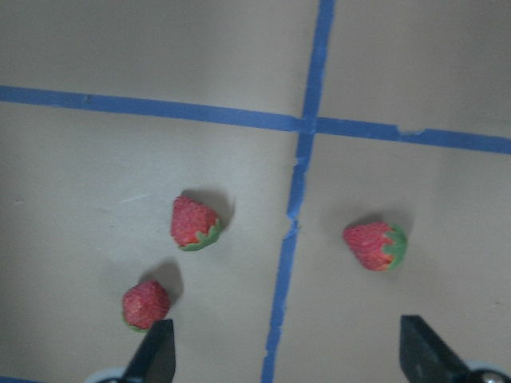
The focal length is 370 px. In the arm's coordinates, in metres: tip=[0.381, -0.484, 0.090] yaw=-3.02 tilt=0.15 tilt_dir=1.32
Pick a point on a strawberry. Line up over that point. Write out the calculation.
Strawberry: pixel (378, 243)
Going straight down, the gripper lands at: (283, 243)
Offset right in the picture: about 0.057 m
Offset up in the picture: about 0.011 m
Picture right, in the arm's axes = (cos(yaw), sin(yaw)) = (cos(-3.02), sin(-3.02)) = (-0.993, -0.121)
Picture up, in the arm's axes = (-sin(yaw), cos(yaw)) = (0.121, -0.993)
Move = offset right * picture right + offset up * picture up = 0.057 * (-0.993, -0.121) + 0.011 * (0.121, -0.993) = (-0.055, -0.018) m
Target = tip + move = (0.381, -0.484) + (-0.055, -0.018) = (0.326, -0.502) m
Distance to move = sqrt((-0.055)^2 + (-0.018)^2) = 0.058 m
Lined up to begin with (within 0.02 m)? 0.058 >= 0.02, so no
